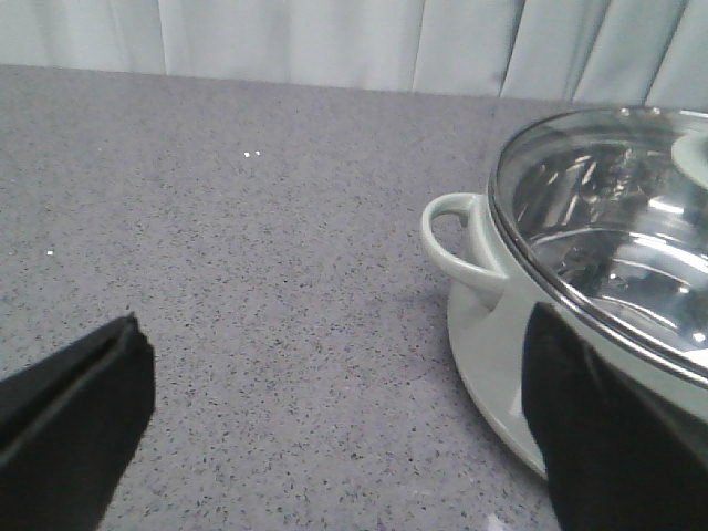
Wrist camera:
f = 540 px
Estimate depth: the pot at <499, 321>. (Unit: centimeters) 28.4 cm
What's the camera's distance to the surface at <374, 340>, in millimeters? 390 mm
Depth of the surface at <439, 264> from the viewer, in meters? 0.281 m
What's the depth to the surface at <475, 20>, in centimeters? 65.9 cm
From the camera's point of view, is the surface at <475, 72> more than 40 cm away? yes
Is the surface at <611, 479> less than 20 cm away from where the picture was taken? yes
